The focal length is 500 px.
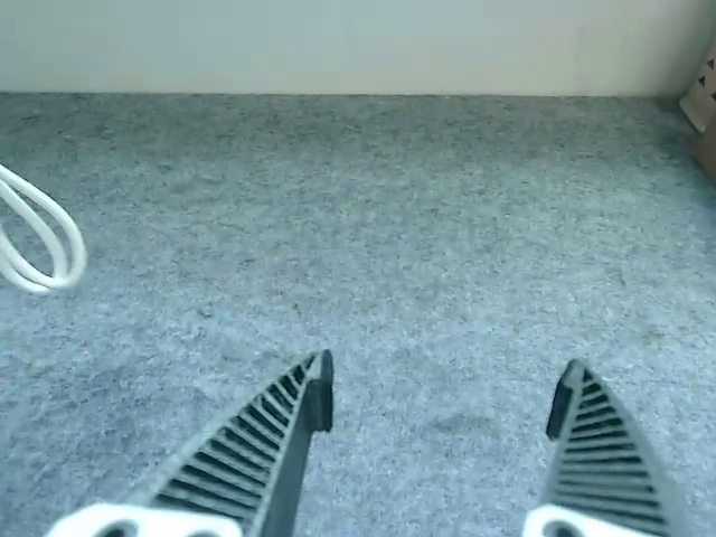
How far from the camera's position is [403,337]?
0.989ft

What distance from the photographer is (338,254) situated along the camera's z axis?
13.54 inches

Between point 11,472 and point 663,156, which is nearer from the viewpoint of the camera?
point 11,472

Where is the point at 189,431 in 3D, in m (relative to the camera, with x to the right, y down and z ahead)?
(-0.094, 0.084, 0.262)

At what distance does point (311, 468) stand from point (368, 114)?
0.314 meters

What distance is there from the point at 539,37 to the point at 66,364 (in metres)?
0.463

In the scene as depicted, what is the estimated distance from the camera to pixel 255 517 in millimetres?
82

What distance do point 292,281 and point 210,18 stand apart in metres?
0.264

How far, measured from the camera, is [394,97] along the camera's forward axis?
18.63 inches

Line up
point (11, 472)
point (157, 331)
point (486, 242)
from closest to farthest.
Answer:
1. point (11, 472)
2. point (157, 331)
3. point (486, 242)

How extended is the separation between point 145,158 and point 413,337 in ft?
0.876

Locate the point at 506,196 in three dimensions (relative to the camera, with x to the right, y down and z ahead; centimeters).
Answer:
(10.4, -5.6, 38.9)

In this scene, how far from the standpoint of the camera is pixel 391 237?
0.355 m

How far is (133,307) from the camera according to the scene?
313 mm

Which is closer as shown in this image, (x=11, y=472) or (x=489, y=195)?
(x=11, y=472)

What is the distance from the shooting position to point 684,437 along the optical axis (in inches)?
10.46

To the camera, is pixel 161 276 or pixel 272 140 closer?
pixel 161 276

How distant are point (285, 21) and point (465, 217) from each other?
0.787 ft

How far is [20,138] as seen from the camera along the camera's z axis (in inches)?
16.72

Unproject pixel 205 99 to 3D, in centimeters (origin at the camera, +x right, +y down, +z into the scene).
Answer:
(-15.2, -15.7, 46.4)

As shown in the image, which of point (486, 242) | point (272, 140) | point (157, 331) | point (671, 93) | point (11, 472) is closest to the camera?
point (11, 472)

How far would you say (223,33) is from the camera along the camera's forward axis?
1.460ft

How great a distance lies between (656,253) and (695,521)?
0.181m
